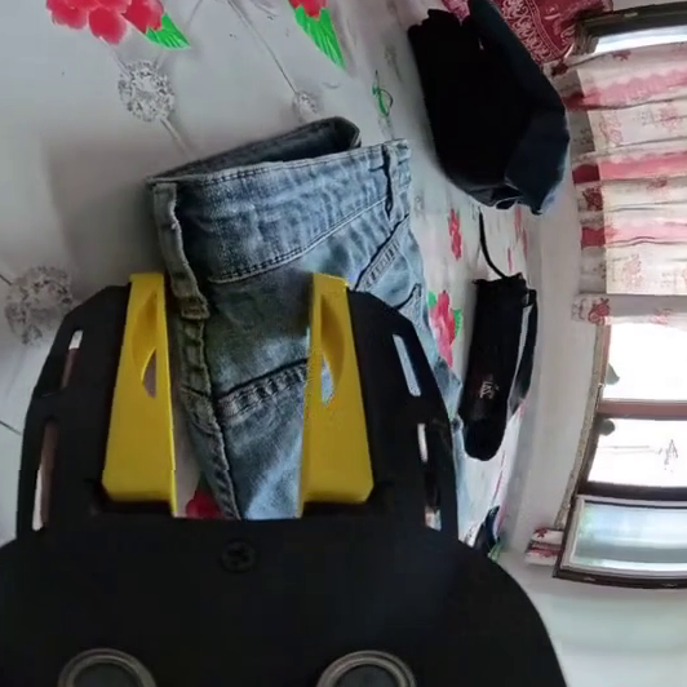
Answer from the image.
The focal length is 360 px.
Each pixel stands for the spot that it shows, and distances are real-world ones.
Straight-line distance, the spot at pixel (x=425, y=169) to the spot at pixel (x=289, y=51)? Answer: 29.9 cm
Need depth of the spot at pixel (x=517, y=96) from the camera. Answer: 42.4 cm
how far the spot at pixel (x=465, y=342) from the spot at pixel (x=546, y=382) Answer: 162.4 cm
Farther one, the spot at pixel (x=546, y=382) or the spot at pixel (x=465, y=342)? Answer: the spot at pixel (x=546, y=382)
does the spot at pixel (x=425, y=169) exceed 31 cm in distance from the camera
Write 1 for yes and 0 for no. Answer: 1
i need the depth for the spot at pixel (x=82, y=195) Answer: 12.2 cm
